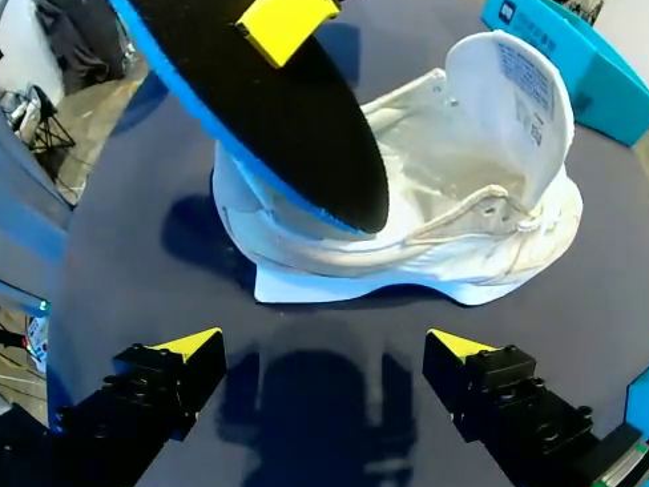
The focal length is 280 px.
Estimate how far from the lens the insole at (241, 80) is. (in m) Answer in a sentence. The insole at (241, 80) sits 0.063 meters from the camera.
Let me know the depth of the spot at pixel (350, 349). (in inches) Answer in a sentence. From where the picture was taken, the spot at pixel (350, 349) is about 7.1 inches away.
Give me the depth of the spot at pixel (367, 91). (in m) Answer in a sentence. The distance between the lens and the spot at pixel (367, 91) is 0.277 meters.
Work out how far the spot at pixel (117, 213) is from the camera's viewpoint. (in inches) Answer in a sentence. Along the camera's viewing axis, the spot at pixel (117, 213) is 8.6 inches out.
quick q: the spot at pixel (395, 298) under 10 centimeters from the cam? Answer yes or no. No.
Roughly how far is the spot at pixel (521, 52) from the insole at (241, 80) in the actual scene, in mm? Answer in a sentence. Taking depth into account, the spot at pixel (521, 52) and the insole at (241, 80) are 103 millimeters apart.
